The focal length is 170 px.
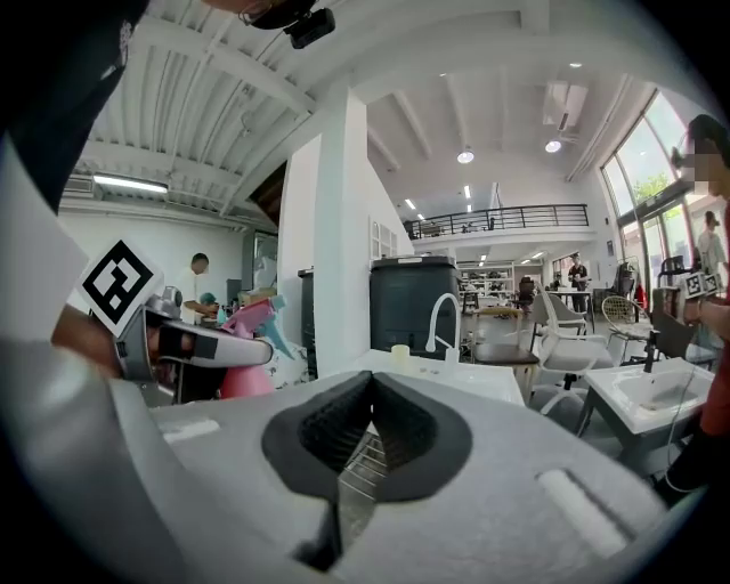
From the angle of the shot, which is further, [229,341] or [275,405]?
[229,341]

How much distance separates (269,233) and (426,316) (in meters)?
2.421

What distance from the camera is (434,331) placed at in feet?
1.714

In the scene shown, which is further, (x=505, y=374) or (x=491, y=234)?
(x=491, y=234)

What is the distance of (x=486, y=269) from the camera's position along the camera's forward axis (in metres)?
4.950

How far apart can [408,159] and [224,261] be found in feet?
20.169

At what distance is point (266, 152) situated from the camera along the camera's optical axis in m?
1.486

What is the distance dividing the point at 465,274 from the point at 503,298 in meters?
1.414

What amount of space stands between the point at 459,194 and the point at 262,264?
250.34 inches

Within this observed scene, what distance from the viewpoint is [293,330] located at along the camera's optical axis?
5.179ft

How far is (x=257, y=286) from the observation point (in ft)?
6.954

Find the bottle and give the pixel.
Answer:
(246, 382)

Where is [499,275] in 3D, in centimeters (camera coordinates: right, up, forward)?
(421.3, 43.5, 476.8)

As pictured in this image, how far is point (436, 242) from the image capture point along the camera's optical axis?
539.3 centimetres

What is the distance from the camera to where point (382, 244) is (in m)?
2.657

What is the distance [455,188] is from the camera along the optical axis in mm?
4995

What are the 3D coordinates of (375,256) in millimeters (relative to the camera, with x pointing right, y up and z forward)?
(114, 473, 2445)

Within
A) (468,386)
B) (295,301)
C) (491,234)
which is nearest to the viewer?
(468,386)
